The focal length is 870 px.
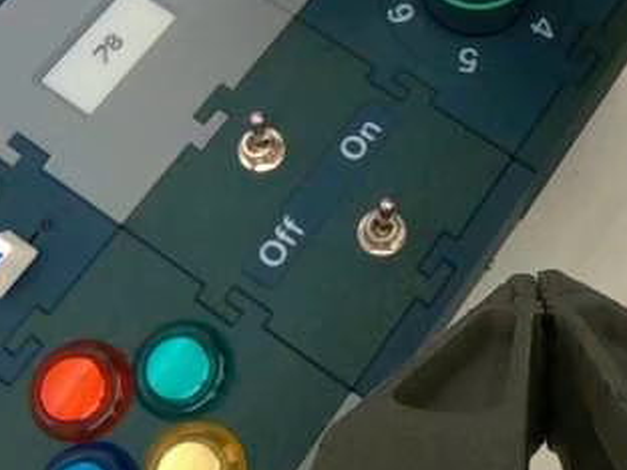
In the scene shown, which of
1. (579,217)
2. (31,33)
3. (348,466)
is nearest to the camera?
(348,466)

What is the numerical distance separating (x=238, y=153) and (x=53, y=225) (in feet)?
0.220

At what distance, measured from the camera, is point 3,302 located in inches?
12.54

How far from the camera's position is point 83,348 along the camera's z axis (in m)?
0.307

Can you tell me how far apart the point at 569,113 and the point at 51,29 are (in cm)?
19.5

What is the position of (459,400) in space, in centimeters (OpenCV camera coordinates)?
(1.5, 1.7, 9.1)

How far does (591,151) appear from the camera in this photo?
0.390m

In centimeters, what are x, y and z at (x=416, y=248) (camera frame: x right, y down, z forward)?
(3.7, 0.4, 30.3)

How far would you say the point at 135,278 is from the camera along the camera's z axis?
314 millimetres

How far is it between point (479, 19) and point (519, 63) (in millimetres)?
24

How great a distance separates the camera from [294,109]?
0.321 metres

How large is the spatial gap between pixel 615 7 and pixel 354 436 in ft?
0.903

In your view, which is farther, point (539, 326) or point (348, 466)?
point (539, 326)

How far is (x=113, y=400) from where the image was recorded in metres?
0.301

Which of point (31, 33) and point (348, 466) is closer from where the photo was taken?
point (348, 466)

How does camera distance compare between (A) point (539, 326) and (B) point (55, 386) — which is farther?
(B) point (55, 386)

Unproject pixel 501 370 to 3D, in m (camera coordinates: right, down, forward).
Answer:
(0.022, 0.015, 0.098)

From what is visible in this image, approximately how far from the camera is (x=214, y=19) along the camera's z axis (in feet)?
1.094

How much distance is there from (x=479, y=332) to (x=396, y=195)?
0.202 meters

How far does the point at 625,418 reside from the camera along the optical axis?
0.084 m

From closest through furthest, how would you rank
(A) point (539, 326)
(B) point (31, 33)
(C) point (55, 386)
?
(A) point (539, 326), (C) point (55, 386), (B) point (31, 33)

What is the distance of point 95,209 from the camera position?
0.322 m

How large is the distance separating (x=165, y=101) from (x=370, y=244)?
9.2 cm
